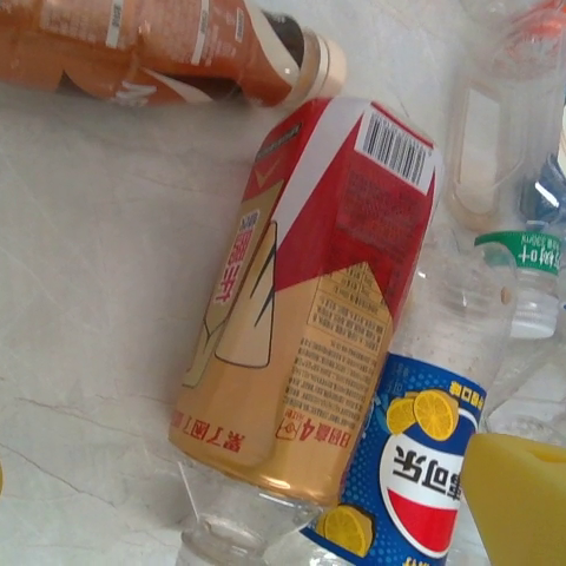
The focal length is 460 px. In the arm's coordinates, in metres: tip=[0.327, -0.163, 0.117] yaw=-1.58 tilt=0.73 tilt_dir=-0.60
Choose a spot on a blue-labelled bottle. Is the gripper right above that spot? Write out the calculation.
Blue-labelled bottle: at (394, 518)
Spot straight below the gripper: (116, 406)
Offset right in the image: about 0.083 m
Offset up in the image: about -0.037 m
Image right, in the arm's axes = (cos(yaw), sin(yaw)) = (cos(-1.58), sin(-1.58)) = (-0.009, -1.000)
Image up, in the arm's axes = (-sin(yaw), cos(yaw)) = (1.000, -0.009)
Move = offset right * image right + offset up * image up = 0.083 * (-0.009, -1.000) + (-0.037) * (1.000, -0.009) = (-0.038, -0.083) m
New position = tip + move = (0.327, -0.163) + (-0.038, -0.083) = (0.289, -0.246) m
Distance to move = sqrt((-0.038)^2 + (-0.083)^2) = 0.091 m
Lined up (within 0.02 m)? 0.091 >= 0.02, so no
